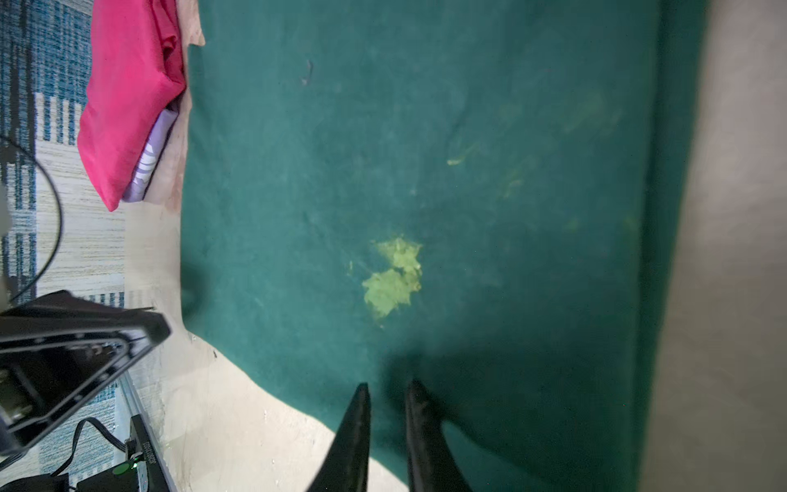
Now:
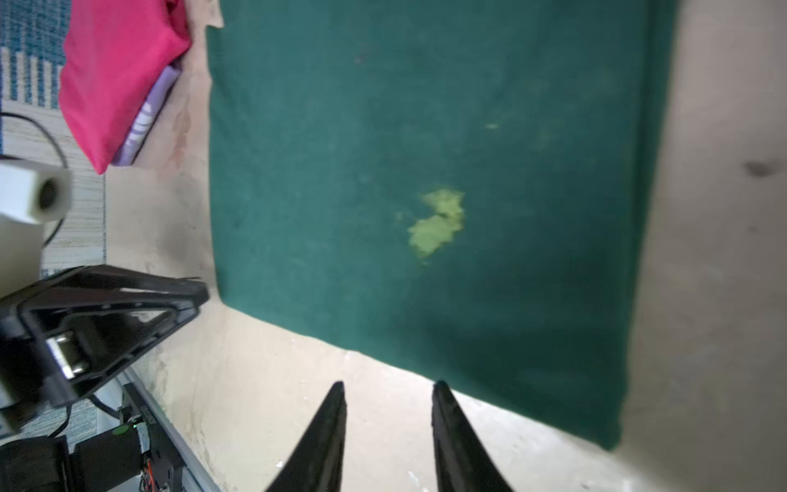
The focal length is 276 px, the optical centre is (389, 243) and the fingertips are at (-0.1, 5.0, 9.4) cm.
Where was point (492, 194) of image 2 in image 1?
[453, 251]
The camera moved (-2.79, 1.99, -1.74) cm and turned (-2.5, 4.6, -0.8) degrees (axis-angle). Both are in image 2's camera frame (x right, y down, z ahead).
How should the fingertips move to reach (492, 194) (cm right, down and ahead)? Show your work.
Same point in image 1: (453, 251)
Lens distortion: small
Corrected for the turn = (453, 251) rotated by (2.5, -4.6, 0.8) degrees = (430, 240)
Parallax in x = 430 - 492 = -62 px
Pixels from centre = 430 - 389 = 41 px
Depth = (focal length * move right - pixels from centre * move ahead) / parallax = (276 * (-2.79) - 41 * (-1.74)) / (-62) = (-770.04 - (-71.34)) / (-62) = -698.7 / (-62) = 11.3 cm
Right of the camera = (x - centre x) * depth / focal length = (492 - 389) * 11.3 / 276 = 4.2 cm
Down from the camera = (y - centre y) * depth / focal length = (194 - 243) * 11.3 / 276 = -2.0 cm
Offset = (right, down, depth) - fingertips = (4.2, -2.0, 11.3) - (-0.1, 5.0, 9.4) = (4.3, -7.0, 1.9) cm
Between the fingers? no
